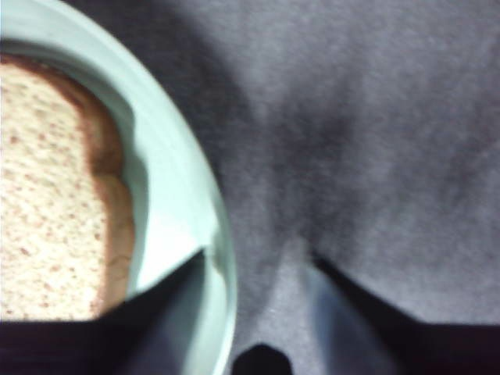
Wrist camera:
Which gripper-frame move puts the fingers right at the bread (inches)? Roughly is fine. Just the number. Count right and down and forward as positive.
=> -3, +0, +0
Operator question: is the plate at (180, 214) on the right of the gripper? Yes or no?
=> No.
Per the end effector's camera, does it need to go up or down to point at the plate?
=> up
